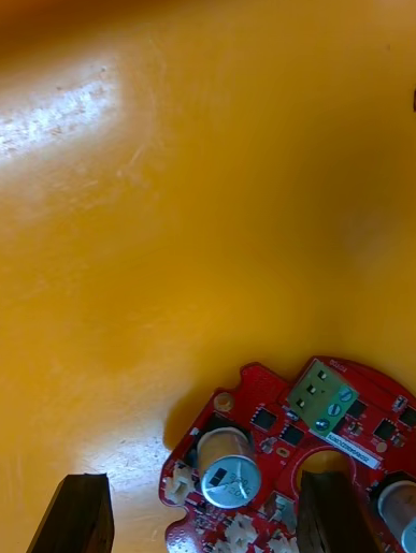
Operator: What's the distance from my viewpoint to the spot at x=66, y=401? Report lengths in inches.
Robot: 4.9 in
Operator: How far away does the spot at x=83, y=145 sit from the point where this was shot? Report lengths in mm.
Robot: 104 mm
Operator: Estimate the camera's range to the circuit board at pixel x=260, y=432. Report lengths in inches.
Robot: 4.8 in
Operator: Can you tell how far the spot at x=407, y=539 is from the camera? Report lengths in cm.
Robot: 11.7 cm
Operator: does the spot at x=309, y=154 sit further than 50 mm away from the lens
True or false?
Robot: True
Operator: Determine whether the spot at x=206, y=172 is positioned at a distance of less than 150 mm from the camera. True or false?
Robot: True
